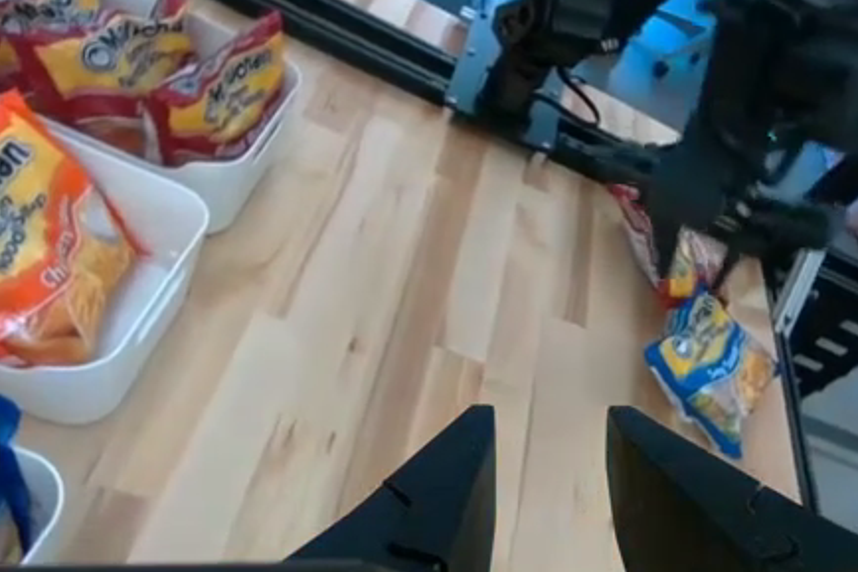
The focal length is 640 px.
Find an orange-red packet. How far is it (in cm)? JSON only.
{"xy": [4, 270], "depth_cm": 31.6}
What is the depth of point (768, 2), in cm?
37.6
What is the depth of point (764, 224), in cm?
45.6
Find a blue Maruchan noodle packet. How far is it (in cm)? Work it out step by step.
Pixel: (712, 367)
Endpoints: (667, 323), (750, 411)
Apparent size = sqrt((750 - 667)**2 + (411 - 323)**2) = 121 px
True size ~ 10.4 cm
Distance = focal length * true size / apparent size = 640 * 10.4 / 121 = 55.0 cm
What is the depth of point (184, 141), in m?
0.417
